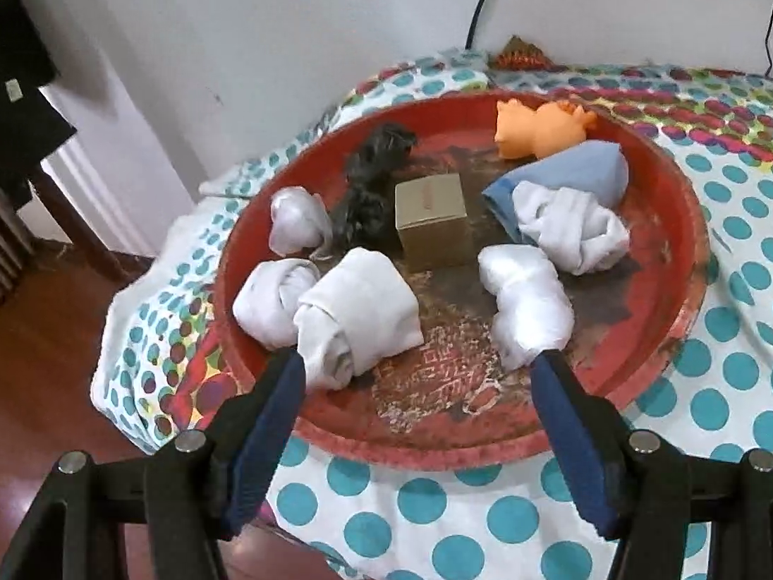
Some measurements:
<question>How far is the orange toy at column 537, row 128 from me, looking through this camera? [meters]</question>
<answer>Somewhere near 0.318 m.</answer>
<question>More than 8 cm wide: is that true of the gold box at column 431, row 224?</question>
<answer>no</answer>
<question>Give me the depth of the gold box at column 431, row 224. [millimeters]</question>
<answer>I'd say 264 mm.</answer>
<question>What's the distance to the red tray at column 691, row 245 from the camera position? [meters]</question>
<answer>Its depth is about 0.215 m.</answer>
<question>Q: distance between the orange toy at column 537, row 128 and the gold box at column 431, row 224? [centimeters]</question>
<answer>Straight line: 12.5 cm.</answer>
